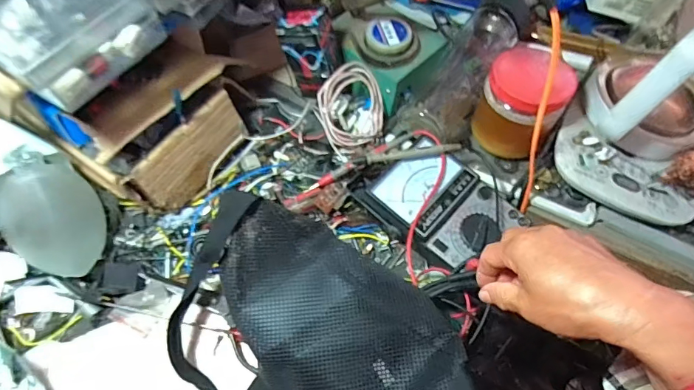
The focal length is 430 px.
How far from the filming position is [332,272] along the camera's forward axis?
1.358ft

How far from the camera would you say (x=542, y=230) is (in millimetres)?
332

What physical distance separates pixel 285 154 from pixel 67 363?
0.329 meters

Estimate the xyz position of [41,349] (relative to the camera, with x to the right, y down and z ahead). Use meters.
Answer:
(-0.317, 0.161, 0.445)

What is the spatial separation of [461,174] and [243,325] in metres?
0.287

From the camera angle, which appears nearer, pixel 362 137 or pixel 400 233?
pixel 400 233

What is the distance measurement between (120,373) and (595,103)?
60.6 cm

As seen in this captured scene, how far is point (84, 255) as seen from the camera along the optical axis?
472 mm

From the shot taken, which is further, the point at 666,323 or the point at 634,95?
the point at 634,95

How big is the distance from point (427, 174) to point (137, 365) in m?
0.374

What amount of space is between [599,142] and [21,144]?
2.072ft

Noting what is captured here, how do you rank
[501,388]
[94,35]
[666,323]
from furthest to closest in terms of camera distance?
[501,388] → [94,35] → [666,323]

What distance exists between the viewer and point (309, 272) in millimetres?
414

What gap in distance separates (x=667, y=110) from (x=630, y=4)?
15.4cm

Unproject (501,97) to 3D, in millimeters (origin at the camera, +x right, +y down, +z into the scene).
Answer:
(177, -112, 489)

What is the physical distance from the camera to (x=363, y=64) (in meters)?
0.537

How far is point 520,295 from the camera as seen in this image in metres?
0.328

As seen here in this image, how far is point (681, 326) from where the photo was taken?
25.9 centimetres

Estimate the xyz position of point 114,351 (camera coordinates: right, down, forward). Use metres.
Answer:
(-0.243, 0.164, 0.446)

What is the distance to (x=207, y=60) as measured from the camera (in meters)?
0.497

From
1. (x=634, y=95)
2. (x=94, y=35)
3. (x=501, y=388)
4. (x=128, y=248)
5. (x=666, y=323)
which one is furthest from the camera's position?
(x=501, y=388)

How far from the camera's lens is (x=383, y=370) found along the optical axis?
0.385 m

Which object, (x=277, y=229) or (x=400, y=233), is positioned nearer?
(x=277, y=229)
